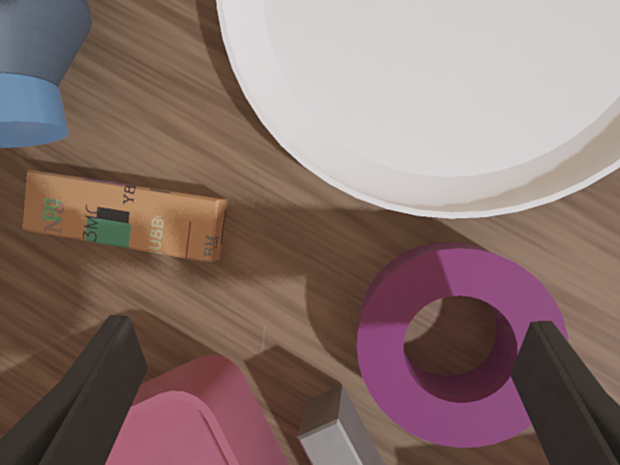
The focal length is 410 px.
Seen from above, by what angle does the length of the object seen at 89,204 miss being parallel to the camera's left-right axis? 9 degrees
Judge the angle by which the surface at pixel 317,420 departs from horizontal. 90 degrees
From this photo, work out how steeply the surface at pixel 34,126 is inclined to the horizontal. 90 degrees
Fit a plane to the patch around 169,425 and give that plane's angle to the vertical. 90 degrees
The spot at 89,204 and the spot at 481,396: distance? 141 mm
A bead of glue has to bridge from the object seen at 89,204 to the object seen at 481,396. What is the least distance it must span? 52 mm
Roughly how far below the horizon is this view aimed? 81 degrees
